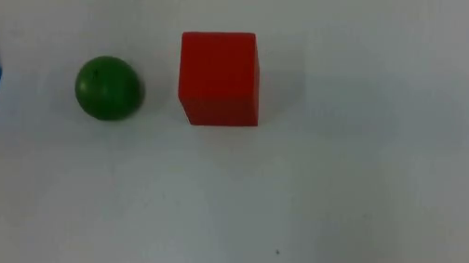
[request] is the red cube at (218, 79) thinner than 2 cm across
(Y/N)
[reply] N
[request] How wide do my fingers need to spread to hold the green ball at (108, 88), in centimeters? Just the number.
[reply] 4.5
[request] If I drew a straight line from the green ball at (108, 88) to the red cube at (218, 79), how long would it be, in centimeters? Just the number.
[reply] 7.7
